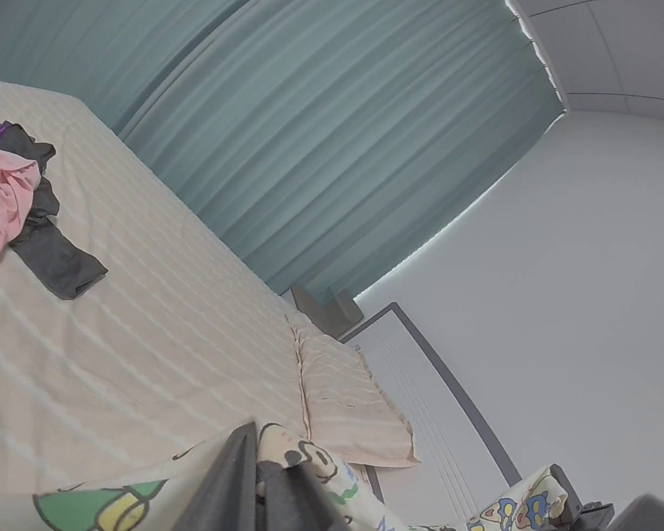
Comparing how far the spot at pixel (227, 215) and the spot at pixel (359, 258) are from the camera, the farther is the spot at pixel (359, 258).
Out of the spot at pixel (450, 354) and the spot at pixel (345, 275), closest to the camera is the spot at pixel (450, 354).
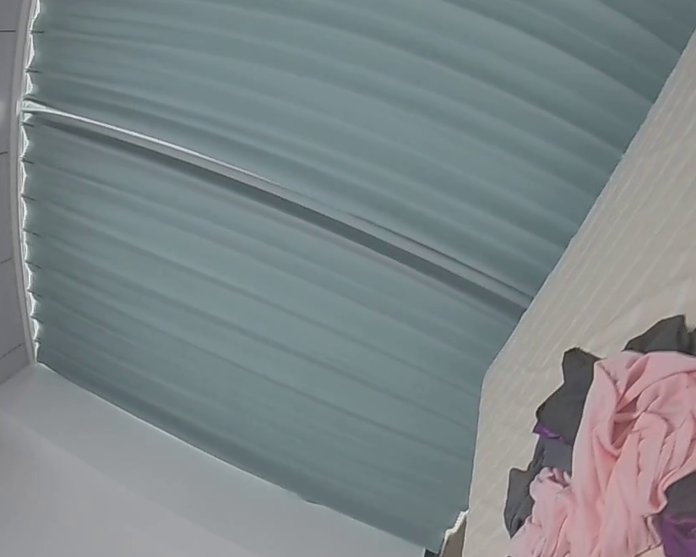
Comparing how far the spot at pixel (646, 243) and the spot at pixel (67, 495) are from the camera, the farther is the spot at pixel (67, 495).
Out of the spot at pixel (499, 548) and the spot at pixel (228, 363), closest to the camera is the spot at pixel (499, 548).
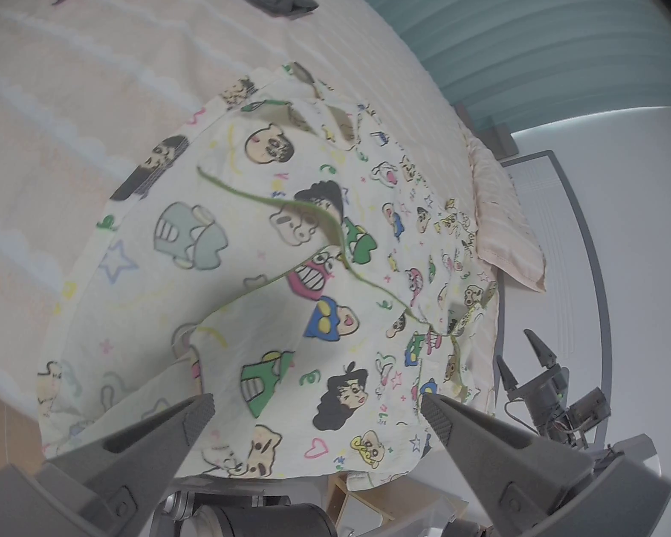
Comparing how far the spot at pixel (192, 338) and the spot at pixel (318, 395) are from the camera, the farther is the spot at pixel (318, 395).
